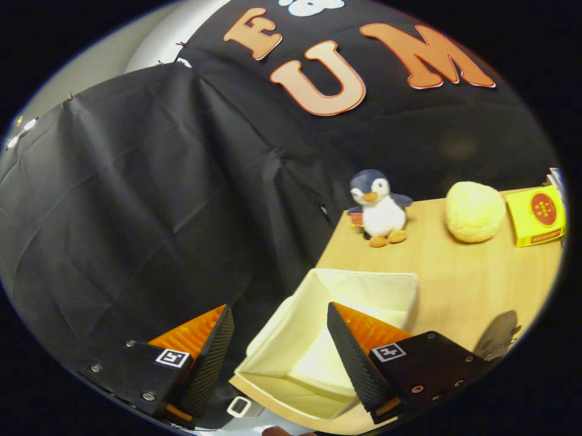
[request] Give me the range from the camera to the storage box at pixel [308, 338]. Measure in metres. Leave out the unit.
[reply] 0.331
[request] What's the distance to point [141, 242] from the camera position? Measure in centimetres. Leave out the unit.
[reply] 57.0
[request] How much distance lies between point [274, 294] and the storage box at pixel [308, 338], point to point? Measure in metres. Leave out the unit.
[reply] 0.565
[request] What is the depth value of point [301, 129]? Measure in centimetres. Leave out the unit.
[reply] 77.2
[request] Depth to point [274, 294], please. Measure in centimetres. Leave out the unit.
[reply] 86.8
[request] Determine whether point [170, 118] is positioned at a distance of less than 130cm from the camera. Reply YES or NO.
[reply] YES
